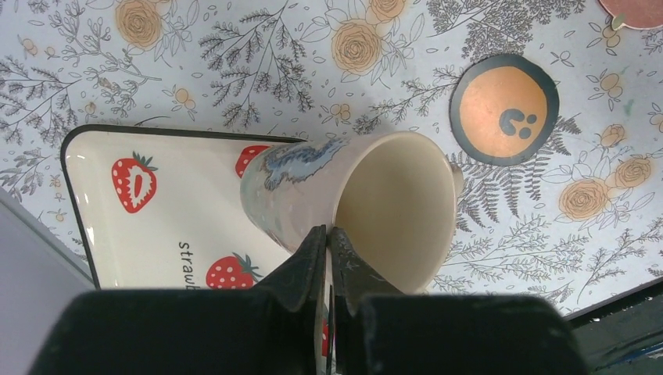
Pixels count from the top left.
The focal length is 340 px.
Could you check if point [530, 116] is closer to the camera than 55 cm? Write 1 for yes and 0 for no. 1
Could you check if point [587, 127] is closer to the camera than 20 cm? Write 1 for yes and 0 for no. 0
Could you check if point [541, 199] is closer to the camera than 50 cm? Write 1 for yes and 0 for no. 1
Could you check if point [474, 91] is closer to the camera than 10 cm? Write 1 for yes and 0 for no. 0
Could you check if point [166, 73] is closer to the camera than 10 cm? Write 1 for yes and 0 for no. 0
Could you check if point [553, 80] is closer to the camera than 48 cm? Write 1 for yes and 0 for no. 1
